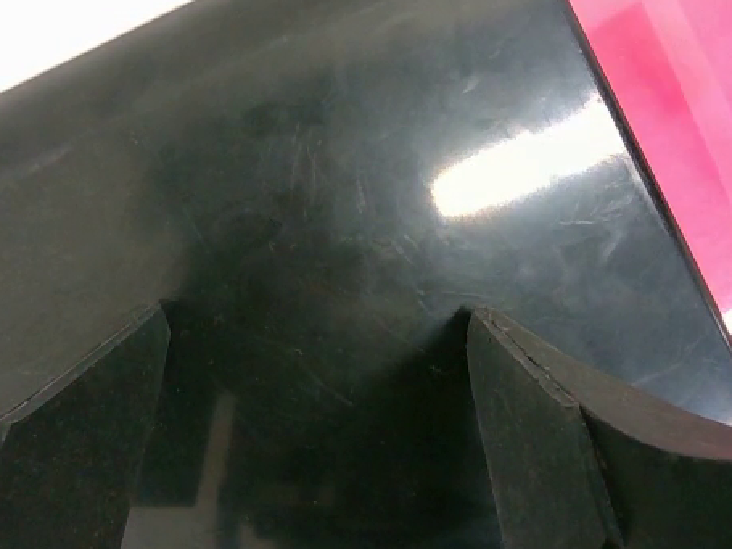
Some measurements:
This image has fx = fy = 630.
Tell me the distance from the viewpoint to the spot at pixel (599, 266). 6.3 in
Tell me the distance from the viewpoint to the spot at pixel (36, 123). 6.1 in
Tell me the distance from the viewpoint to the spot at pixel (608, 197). 6.2 in
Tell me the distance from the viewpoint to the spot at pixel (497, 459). 5.0 in
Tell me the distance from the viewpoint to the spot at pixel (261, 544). 6.3 in
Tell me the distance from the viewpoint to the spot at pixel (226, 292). 6.1 in
